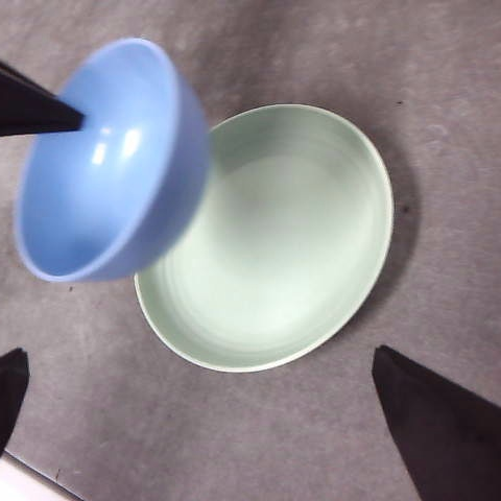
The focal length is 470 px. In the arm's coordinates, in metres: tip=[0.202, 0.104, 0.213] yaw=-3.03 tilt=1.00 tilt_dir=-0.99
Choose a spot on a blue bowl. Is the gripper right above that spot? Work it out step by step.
Blue bowl: pixel (110, 195)
Going straight down, the gripper lands at: (397, 434)
Offset right in the picture ≈ -0.142 m
Offset up in the picture ≈ 0.155 m
Picture right, in the arm's axes = (cos(yaw), sin(yaw)) = (cos(-3.03), sin(-3.03)) = (-0.994, -0.111)
Picture up, in the arm's axes = (-sin(yaw), cos(yaw)) = (0.111, -0.994)
Move = offset right × picture right + offset up × picture up = -0.142 × (-0.994, -0.111) + 0.155 × (0.111, -0.994) = (0.158, -0.138) m
Goal = tip + move = (0.202, 0.104) + (0.158, -0.138) = (0.360, -0.034) m
Distance to move = √(0.158² + (-0.138)²) = 0.210 m
Lined up (within 0.02 m)? 0.210 ≥ 0.02, so no
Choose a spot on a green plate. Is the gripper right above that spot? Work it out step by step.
Green plate: pixel (279, 256)
Going straight down, the gripper lands at: (397, 434)
Offset right in the picture ≈ -0.054 m
Offset up in the picture ≈ 0.119 m
Picture right, in the arm's axes = (cos(yaw), sin(yaw)) = (cos(-3.03), sin(-3.03)) = (-0.994, -0.111)
Picture up, in the arm's axes = (-sin(yaw), cos(yaw)) = (0.111, -0.994)
Move = offset right × picture right + offset up × picture up = -0.054 × (-0.994, -0.111) + 0.119 × (0.111, -0.994) = (0.067, -0.112) m
Goal = tip + move = (0.202, 0.104) + (0.067, -0.112) = (0.269, -0.008) m
Distance to move = √(0.067² + (-0.112)²) = 0.131 m
Lined up (within 0.02 m)? 0.131 ≥ 0.02, so no
